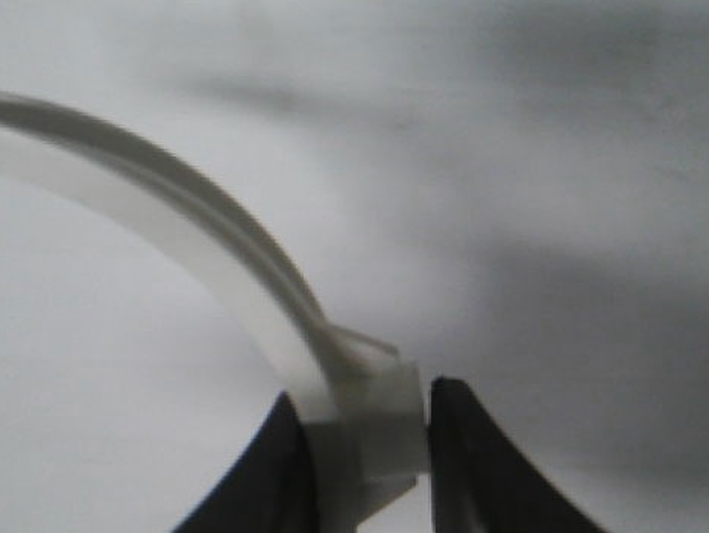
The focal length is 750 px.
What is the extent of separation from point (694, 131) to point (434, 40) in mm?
66

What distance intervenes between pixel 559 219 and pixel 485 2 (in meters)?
0.06

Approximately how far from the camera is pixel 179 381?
20.4cm

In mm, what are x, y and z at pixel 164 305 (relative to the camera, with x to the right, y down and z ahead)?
(-50, 10, 199)

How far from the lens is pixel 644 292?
18.9 centimetres

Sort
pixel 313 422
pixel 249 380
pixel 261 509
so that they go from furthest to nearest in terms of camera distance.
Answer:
pixel 249 380 → pixel 313 422 → pixel 261 509

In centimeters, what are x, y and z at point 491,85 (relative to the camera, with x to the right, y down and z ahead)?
(3.3, -4.4, 18.0)

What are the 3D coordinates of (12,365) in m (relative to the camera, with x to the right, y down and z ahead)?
(-0.092, 0.027, 0.206)

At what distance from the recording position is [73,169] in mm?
96

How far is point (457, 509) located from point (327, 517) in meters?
0.01

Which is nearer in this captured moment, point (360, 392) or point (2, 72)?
point (360, 392)

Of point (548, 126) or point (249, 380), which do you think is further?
point (249, 380)

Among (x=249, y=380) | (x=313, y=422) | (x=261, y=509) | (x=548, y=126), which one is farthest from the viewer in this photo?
(x=249, y=380)

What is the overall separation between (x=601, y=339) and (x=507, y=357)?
24 mm

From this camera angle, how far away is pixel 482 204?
18.7cm

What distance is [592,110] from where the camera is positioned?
18.0cm

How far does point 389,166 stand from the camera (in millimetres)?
186

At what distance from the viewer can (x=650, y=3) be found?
173 mm

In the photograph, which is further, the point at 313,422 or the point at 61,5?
the point at 61,5

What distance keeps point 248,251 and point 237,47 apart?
0.10 meters

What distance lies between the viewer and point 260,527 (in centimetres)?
7.7

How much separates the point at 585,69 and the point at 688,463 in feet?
0.35

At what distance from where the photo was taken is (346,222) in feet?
0.62
